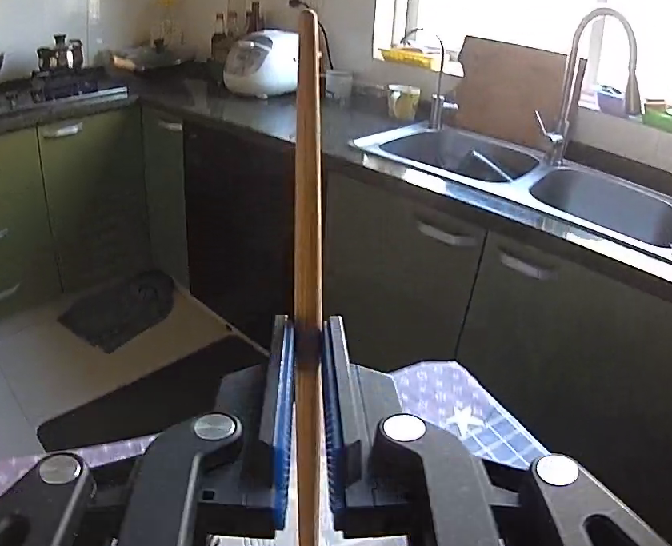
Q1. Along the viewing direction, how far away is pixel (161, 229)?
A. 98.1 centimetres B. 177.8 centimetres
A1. B.

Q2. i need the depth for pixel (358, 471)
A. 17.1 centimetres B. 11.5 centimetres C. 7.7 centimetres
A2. C.

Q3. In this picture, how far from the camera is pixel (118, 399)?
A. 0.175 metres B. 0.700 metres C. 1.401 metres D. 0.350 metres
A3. C.

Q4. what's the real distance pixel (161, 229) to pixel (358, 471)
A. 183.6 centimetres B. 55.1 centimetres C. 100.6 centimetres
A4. A.

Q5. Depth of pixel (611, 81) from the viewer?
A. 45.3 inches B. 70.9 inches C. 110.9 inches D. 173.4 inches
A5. A.

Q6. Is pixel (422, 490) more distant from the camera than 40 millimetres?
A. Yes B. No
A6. A.

